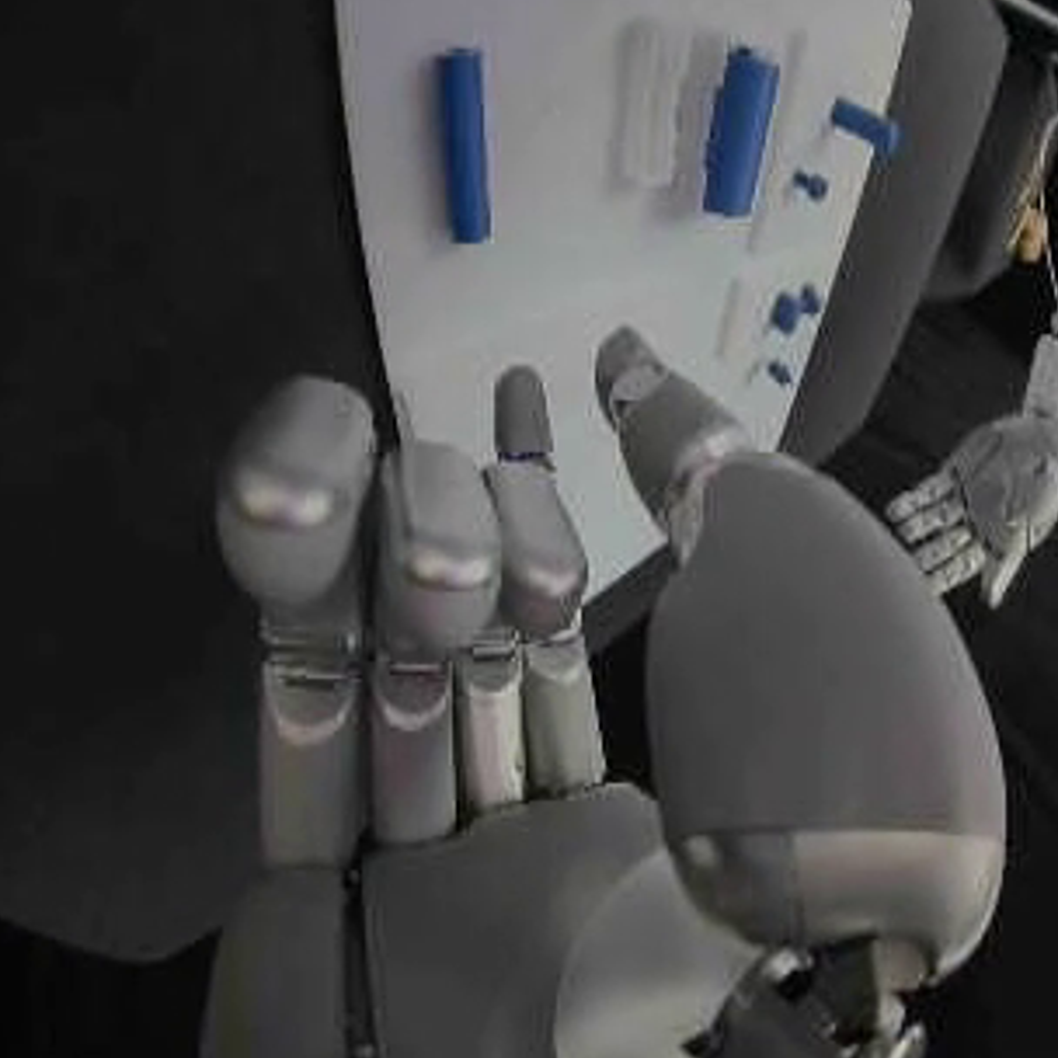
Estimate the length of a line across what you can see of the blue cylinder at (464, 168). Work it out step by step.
True size ~ 5.0 cm
Endpoints: (459, 50), (468, 241)
Size in the image = sqrt((468 - 459)**2 + (241 - 50)**2) = 191 px
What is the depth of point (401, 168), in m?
0.128
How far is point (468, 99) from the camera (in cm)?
11.4
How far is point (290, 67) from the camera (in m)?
0.092
